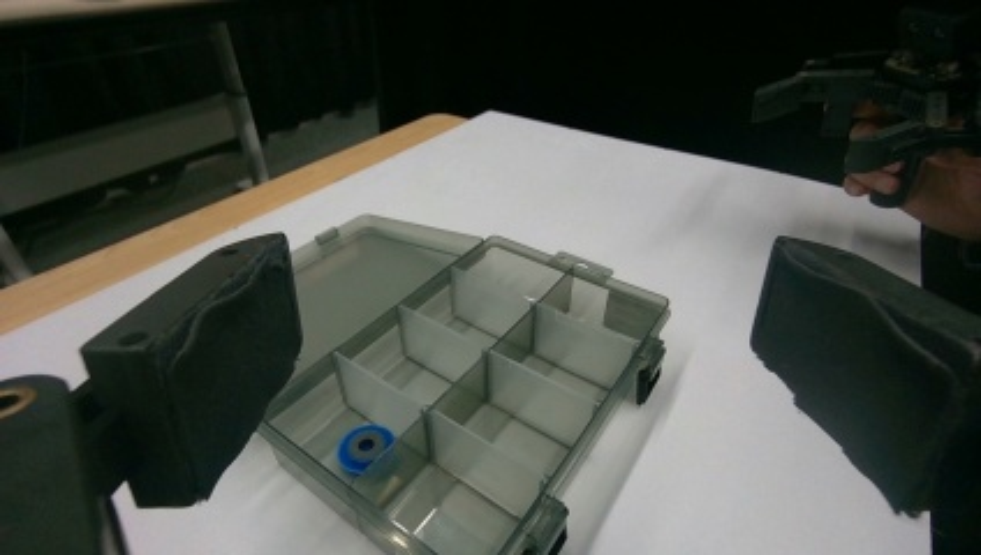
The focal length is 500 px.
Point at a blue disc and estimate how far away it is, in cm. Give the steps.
Location: (366, 442)
Endpoints: (341, 466), (382, 425)
Size in pixels = sqrt((382 - 341)^2 + (466 - 425)^2) = 58 px
Real size ≈ 2.8 cm
Depth = focal length * real size / size in pixels = 500 * 2.8 / 58 = 24.1 cm
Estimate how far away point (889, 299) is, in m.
0.067
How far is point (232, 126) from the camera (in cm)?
180.0
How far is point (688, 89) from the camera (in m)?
0.870
